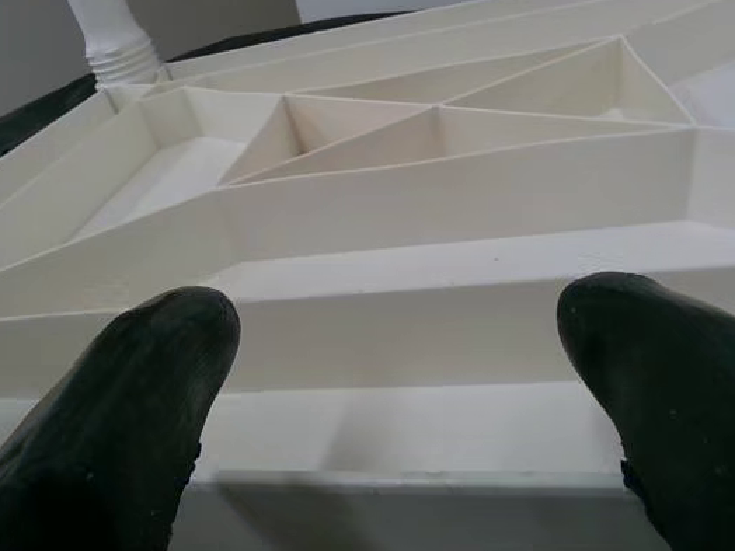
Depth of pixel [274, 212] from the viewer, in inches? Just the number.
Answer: 7.7
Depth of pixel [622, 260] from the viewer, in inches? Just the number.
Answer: 6.6
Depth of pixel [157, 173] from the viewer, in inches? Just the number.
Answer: 11.4
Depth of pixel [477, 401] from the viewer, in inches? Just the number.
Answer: 5.8
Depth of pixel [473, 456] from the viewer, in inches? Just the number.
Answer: 5.3
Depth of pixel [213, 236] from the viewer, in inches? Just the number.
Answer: 7.9
